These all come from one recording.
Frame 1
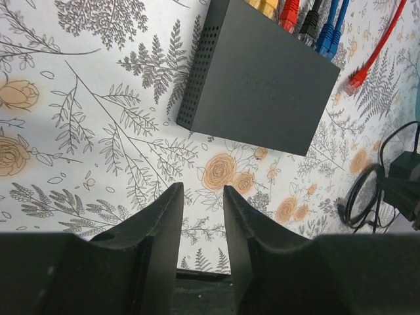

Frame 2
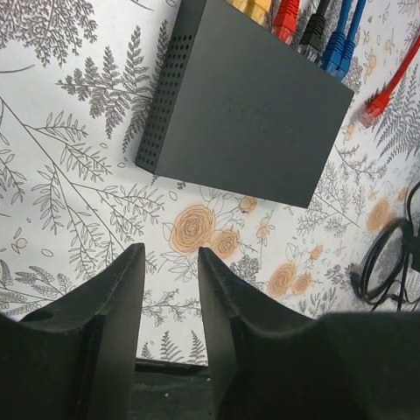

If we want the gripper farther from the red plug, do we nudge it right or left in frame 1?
Left.
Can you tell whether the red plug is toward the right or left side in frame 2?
Right.
